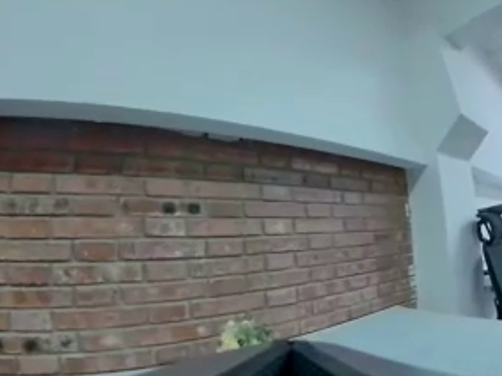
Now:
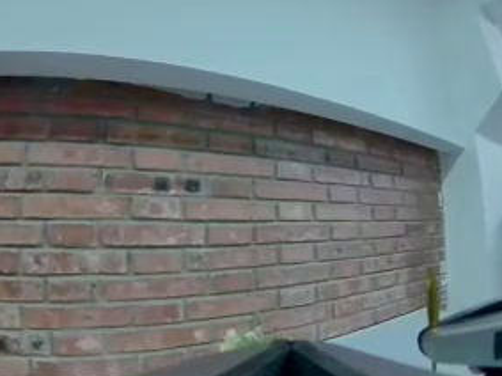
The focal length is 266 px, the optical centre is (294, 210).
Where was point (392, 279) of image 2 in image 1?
[364, 281]
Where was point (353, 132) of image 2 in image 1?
[326, 157]
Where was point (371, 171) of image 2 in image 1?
[343, 189]
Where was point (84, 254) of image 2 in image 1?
[106, 266]
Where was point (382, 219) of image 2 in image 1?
[353, 230]
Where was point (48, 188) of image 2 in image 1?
[74, 213]
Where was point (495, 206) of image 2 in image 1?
[457, 215]
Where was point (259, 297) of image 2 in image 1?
[250, 298]
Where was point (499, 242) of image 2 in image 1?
[461, 247]
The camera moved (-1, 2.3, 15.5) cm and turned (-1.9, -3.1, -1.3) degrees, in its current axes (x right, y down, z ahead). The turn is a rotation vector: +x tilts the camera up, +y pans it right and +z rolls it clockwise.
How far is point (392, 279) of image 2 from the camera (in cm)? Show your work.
Same point in image 1: (364, 281)
Lens distortion: too large to triangulate
Depth by eye ≈ 90.8 cm
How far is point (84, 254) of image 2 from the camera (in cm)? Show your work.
Same point in image 1: (106, 266)
Lens distortion: too large to triangulate
Depth by eye ≈ 47.4 cm
